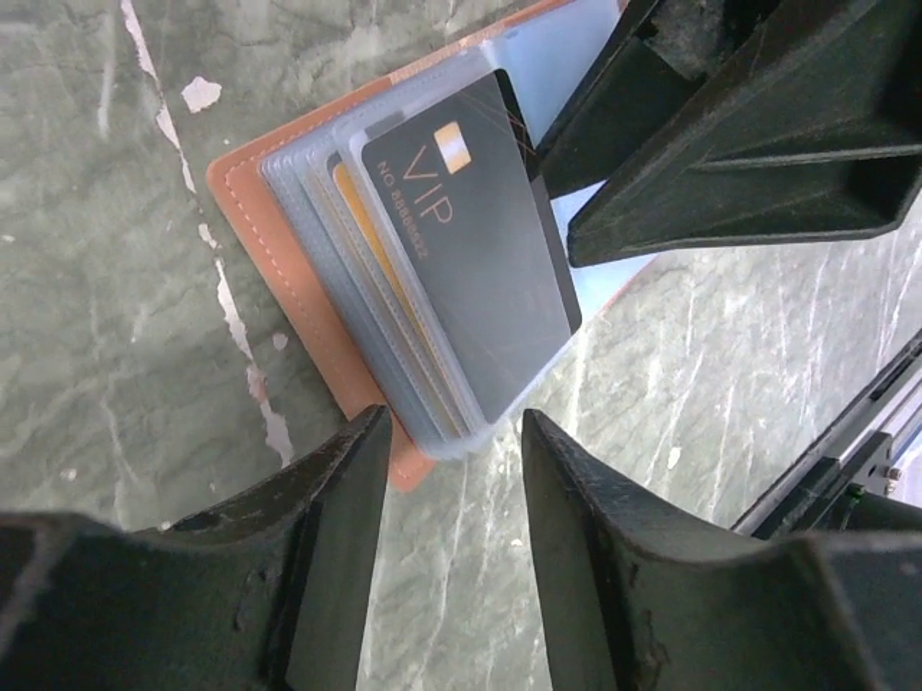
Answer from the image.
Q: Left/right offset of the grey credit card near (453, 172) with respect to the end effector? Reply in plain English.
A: It comes to 0.3 centimetres left.
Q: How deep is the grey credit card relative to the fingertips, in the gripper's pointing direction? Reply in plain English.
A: The grey credit card: 4.6 centimetres.
